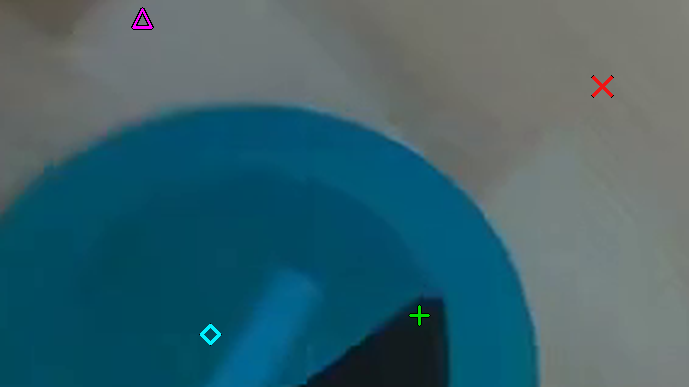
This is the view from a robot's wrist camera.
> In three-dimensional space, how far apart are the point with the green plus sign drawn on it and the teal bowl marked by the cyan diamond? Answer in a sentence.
As the crow flies, the point with the green plus sign drawn on it to the teal bowl marked by the cyan diamond is 11.8 centimetres.
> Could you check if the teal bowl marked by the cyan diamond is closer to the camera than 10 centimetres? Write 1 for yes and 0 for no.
0
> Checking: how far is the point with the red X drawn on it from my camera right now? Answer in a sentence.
From the viewpoint of this photo, the point with the red X drawn on it is 21.7 centimetres away.
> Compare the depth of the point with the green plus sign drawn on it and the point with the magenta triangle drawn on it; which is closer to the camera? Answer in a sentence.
When the point with the green plus sign drawn on it and the point with the magenta triangle drawn on it are compared by distance to the camera, the closer is the point with the green plus sign drawn on it.
